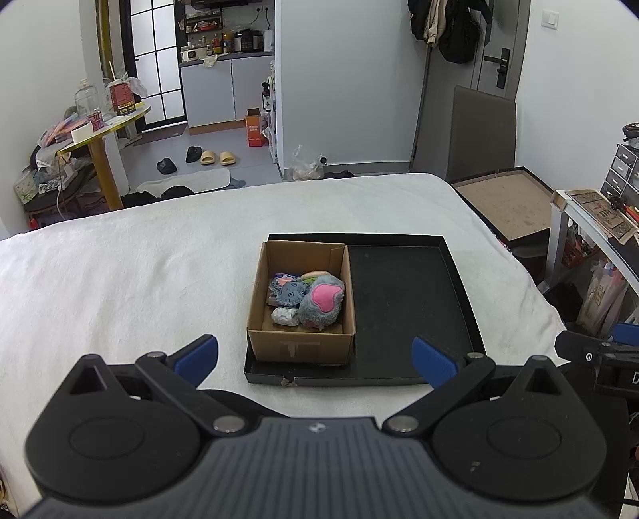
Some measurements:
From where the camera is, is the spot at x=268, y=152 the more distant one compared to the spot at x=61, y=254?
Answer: yes
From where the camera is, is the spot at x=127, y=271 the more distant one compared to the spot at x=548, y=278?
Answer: no
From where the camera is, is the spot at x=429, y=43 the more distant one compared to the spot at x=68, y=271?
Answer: yes
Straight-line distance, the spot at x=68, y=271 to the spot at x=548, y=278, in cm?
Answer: roughly 143.9 cm
